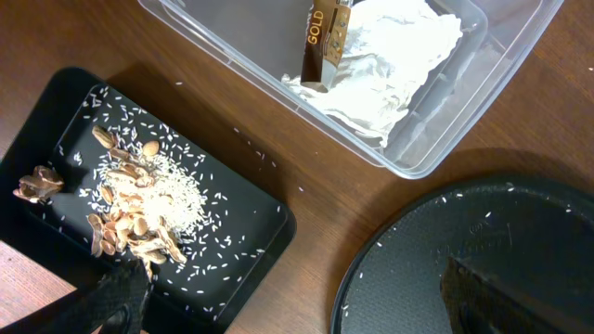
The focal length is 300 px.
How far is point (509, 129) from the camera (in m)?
0.325
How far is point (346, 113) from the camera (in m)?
0.308
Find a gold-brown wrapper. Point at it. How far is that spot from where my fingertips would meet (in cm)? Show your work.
Where the fingertips would meet: at (295, 274), depth ≈ 9.5 cm
Gold-brown wrapper: at (320, 42), depth ≈ 26.7 cm
Ahead = object depth - fingertip depth = 26.7 - 9.5 = 17.2 cm
Right of the fingertips ≈ 2.1 cm
Down from the fingertips ≈ -14.5 cm
Total distance = √(ahead² + right² + down²) = √(17.2² + 2.1² + (-14.5)²) = 22.6 cm
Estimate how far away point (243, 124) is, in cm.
32.5
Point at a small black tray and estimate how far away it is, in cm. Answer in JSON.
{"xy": [251, 261], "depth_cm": 33.5}
